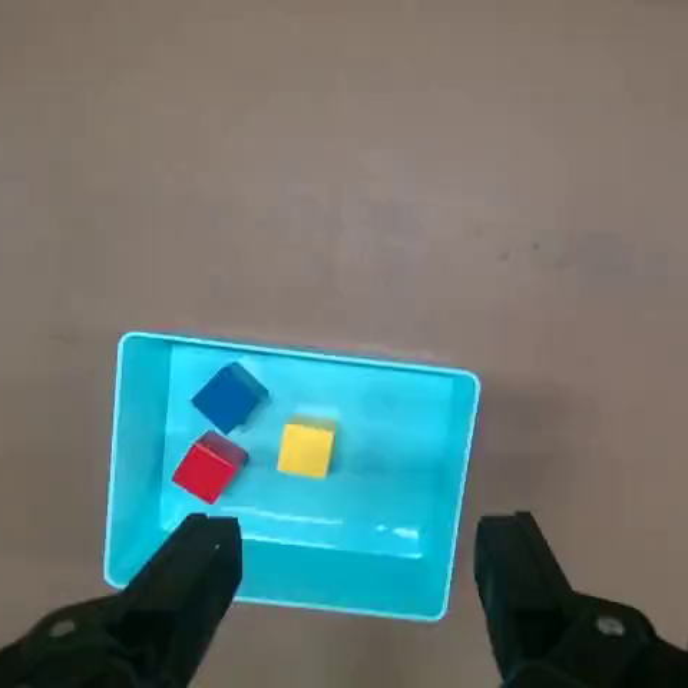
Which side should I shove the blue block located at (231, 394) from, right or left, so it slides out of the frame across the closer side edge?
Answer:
Right.
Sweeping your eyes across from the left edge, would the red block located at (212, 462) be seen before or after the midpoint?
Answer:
Before.
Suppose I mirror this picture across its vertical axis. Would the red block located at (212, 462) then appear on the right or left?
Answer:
Right.
